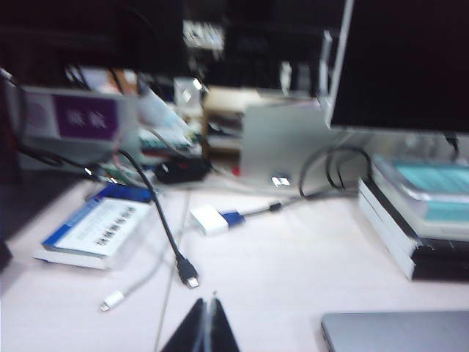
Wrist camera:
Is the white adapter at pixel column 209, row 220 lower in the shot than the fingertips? No.
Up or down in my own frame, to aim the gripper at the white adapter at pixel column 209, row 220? It's down.
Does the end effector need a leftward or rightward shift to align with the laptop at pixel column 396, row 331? It's right for the laptop at pixel column 396, row 331.
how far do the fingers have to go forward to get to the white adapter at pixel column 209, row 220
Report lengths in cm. 36.2 cm along the approach axis.
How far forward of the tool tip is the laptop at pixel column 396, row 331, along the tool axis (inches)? Estimated 6.5 in.
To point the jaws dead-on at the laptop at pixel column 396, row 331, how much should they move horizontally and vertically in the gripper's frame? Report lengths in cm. The gripper should go 17.0 cm right and 23.2 cm down.
